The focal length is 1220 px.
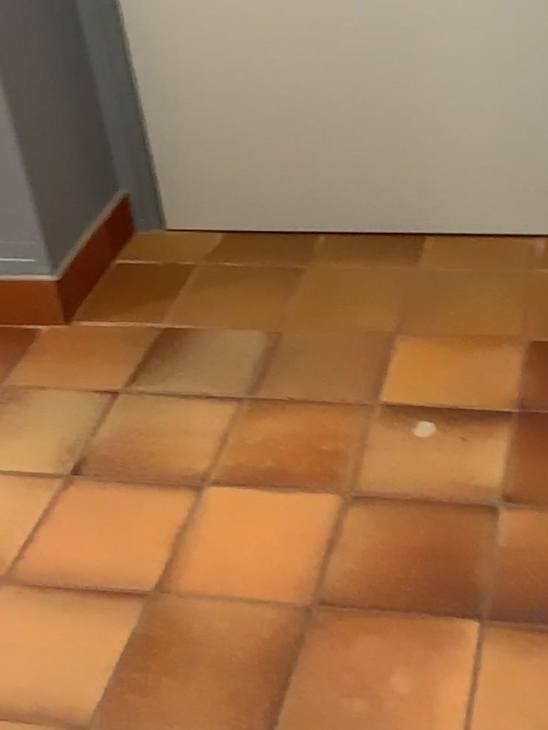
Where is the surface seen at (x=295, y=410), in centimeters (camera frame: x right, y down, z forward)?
(4, 8, 226)

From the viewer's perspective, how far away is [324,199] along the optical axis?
108 inches

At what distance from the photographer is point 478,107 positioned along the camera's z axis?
2.52 meters

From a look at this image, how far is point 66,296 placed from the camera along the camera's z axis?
2652 millimetres

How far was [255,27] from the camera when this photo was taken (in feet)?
8.36

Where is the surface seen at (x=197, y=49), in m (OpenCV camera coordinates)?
(-0.17, -0.68, 2.62)

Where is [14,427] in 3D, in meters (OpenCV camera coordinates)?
(-0.48, 0.11, 2.33)

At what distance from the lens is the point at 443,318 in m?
2.44

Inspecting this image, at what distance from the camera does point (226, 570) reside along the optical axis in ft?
6.41

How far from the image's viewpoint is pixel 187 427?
89.3 inches

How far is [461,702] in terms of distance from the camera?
5.50 feet

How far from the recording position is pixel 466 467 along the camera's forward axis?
2068 millimetres

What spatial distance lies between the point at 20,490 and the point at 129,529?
238mm
